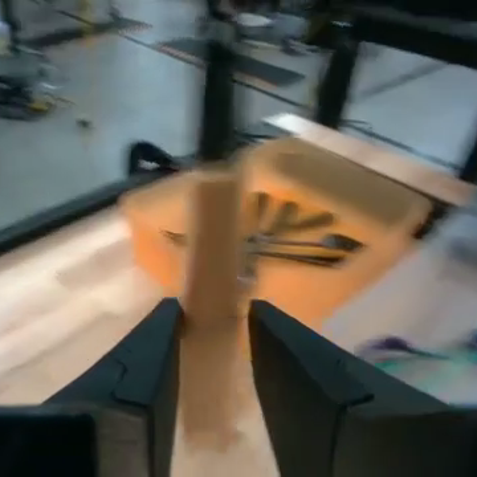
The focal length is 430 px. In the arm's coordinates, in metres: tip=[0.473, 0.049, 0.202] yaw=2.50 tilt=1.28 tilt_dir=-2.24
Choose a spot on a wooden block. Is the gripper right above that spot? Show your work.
Wooden block: at (215, 252)
Where the gripper would land: (217, 317)
Gap right in the image ≈ -0.002 m
Gap up in the image ≈ 0.007 m
Image right, in the arm's axes = (cos(yaw), sin(yaw)) = (cos(2.50), sin(2.50)) = (-0.801, 0.598)
Image up, in the arm's axes = (-sin(yaw), cos(yaw)) = (-0.598, -0.801)
Move = gap right × image right + gap up × image up = -0.002 × (-0.801, 0.598) + 0.007 × (-0.598, -0.801) = (-0.003, -0.007) m
New position = tip + move = (0.473, 0.049) + (-0.003, -0.007) = (0.470, 0.042) m
Distance to move = √((-0.003)² + (-0.007)²) = 0.008 m
Lined up (within 0.02 m)? 0.008 < 0.02, so yes
